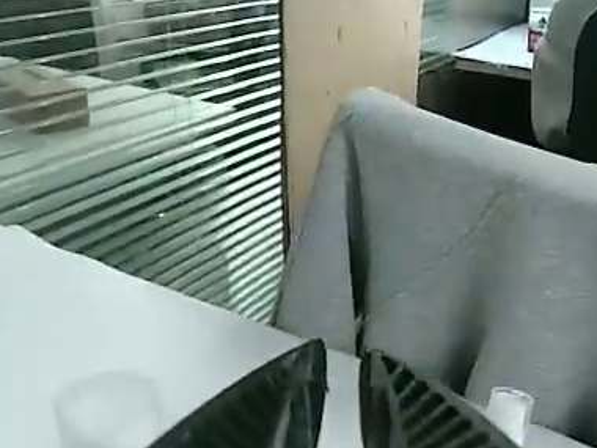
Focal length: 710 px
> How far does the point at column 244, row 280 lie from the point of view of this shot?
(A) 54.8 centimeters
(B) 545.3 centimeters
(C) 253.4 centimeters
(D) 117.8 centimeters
(D)
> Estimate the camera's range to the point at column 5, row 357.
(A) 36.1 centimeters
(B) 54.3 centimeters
(B)
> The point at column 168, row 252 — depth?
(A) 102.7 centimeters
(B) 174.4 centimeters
(A)
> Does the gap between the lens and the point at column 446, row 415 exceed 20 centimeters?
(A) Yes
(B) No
(B)
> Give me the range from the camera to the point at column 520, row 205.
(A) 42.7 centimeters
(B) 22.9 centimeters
(A)
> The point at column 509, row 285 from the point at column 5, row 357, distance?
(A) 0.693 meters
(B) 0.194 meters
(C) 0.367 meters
(C)
